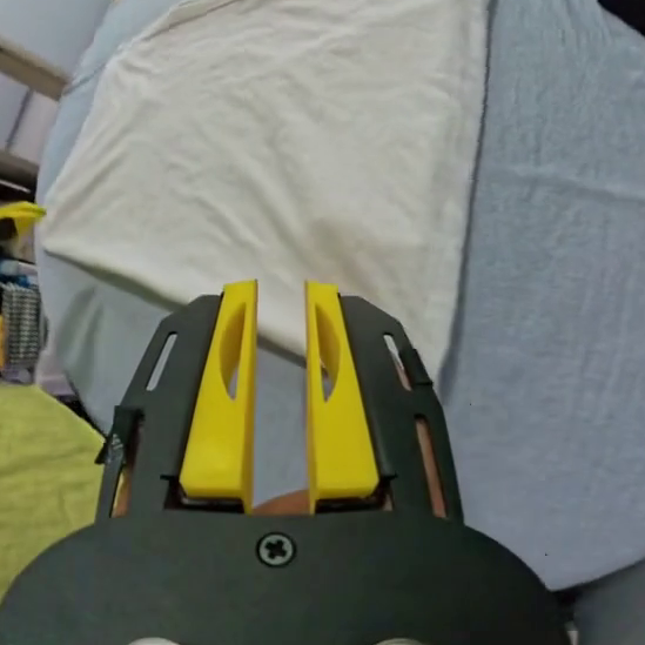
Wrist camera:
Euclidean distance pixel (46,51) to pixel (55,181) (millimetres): 2914
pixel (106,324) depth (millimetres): 378
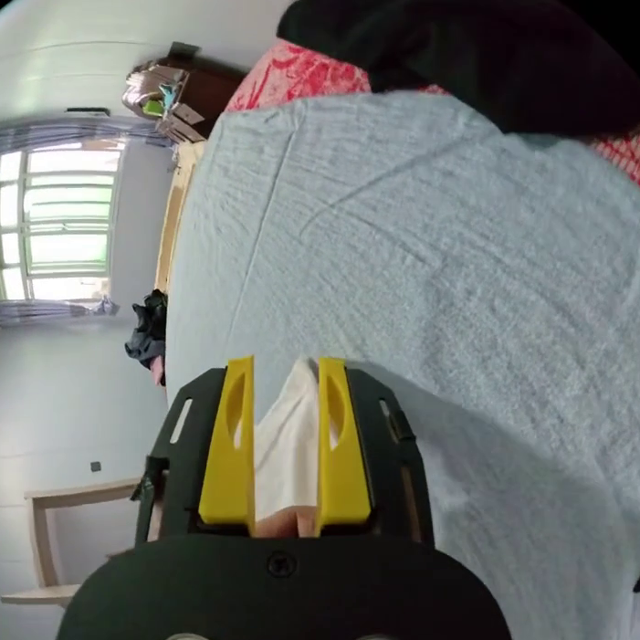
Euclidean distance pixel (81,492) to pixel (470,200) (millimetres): 3585
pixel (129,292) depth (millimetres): 3568
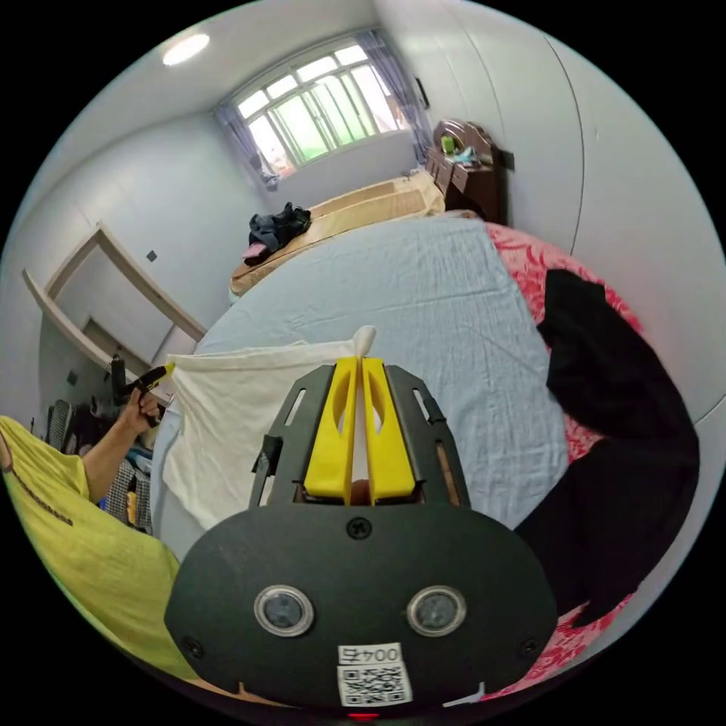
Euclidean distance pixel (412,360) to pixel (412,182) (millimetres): 3050
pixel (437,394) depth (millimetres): 353
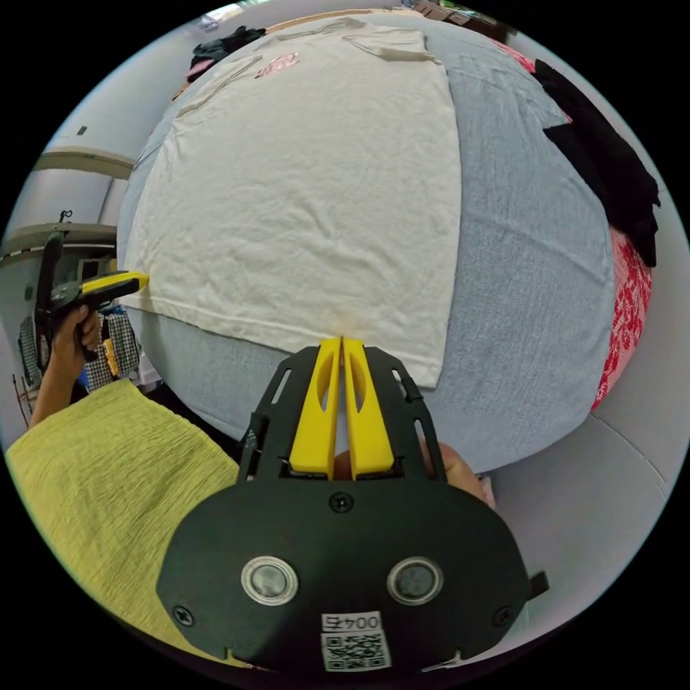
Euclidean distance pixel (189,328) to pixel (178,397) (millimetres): 171
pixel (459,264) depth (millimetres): 185
